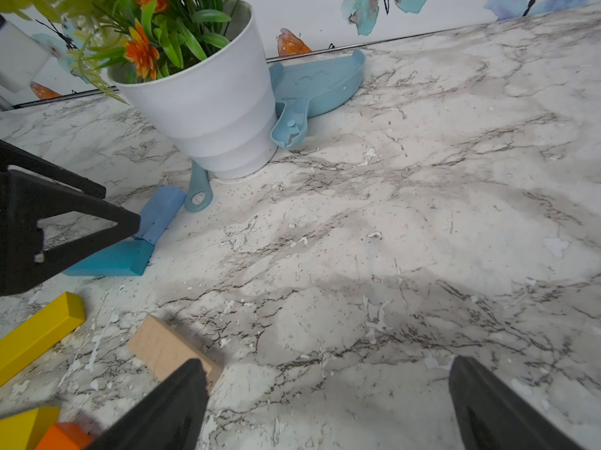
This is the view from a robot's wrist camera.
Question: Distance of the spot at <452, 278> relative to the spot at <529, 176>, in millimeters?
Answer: 113 mm

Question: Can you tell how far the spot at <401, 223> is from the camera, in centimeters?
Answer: 21.4 cm

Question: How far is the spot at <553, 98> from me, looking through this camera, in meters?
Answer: 0.236 m

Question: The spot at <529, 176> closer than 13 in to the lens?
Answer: Yes

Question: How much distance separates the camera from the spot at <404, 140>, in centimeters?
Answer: 26.0 cm

